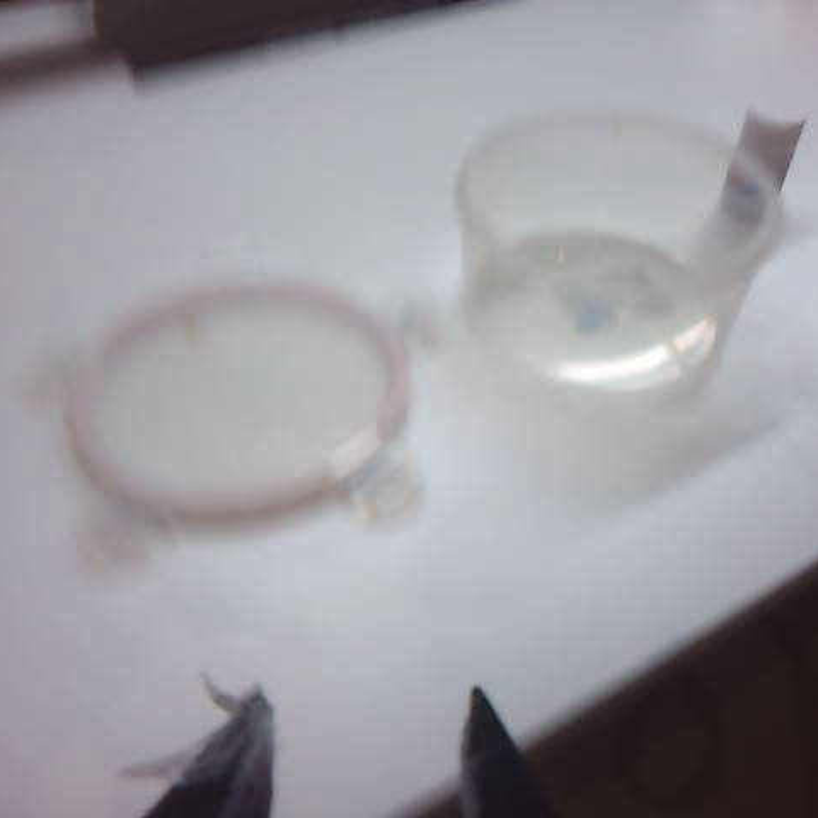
Question: right of the claw: the lid?
Answer: no

Question: Determine the axial distance between the fingertips and the lid. I need it in centimeters.
Answer: Approx. 26.2 cm.

